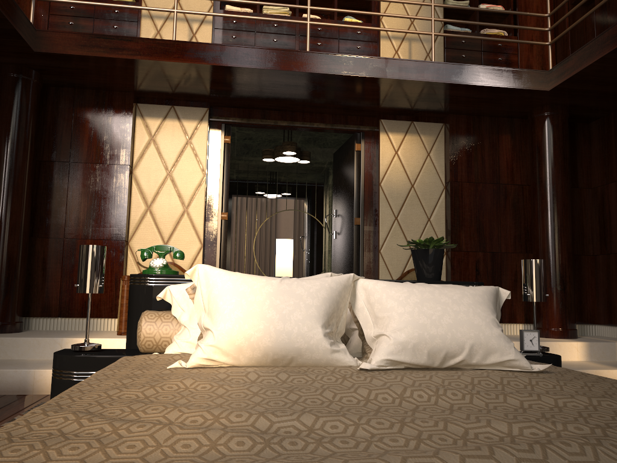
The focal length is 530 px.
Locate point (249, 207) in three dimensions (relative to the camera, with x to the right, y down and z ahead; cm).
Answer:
(-71, -29, 642)

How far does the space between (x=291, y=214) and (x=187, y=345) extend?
4.72 m

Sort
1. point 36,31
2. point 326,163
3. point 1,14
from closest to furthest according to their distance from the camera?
1. point 1,14
2. point 36,31
3. point 326,163

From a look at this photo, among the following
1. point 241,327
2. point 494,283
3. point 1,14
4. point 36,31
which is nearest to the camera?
point 241,327

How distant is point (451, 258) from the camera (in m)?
4.59

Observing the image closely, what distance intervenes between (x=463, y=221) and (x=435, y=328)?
329 centimetres

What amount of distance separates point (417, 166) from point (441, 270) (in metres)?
2.46

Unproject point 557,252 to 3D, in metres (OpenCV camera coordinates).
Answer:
(2.01, 0.17, 4.33)

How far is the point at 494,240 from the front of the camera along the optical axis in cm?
466

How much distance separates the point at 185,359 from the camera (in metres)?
1.70

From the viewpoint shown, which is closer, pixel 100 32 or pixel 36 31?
pixel 36 31

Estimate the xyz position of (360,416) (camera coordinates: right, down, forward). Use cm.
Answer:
(8, 30, 87)

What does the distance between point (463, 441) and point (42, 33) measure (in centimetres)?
393

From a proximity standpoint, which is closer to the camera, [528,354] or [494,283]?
[528,354]

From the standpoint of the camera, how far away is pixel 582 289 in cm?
473

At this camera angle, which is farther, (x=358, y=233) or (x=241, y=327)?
(x=358, y=233)

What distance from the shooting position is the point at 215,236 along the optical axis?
456 centimetres

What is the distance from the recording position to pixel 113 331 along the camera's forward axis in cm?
406

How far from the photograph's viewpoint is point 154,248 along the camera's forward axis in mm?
2291

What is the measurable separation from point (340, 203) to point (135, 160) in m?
1.96

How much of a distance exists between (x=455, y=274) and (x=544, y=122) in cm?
147

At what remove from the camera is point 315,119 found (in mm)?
4793

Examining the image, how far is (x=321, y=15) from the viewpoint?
5168 millimetres
